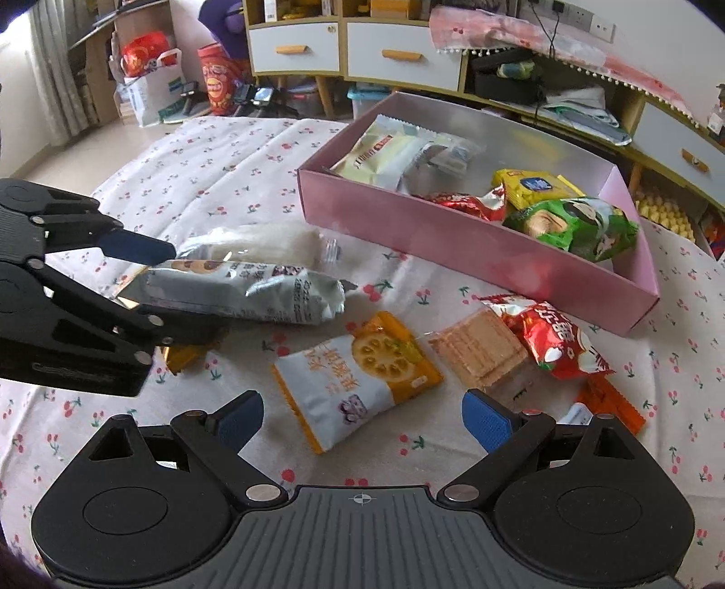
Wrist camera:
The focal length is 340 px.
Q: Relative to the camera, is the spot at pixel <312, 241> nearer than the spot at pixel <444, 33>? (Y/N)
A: Y
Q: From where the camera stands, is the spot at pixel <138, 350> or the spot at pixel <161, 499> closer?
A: the spot at pixel <161, 499>
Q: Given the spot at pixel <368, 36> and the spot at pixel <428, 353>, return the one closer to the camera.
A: the spot at pixel <428, 353>
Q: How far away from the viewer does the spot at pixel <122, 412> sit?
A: around 15.4 centimetres
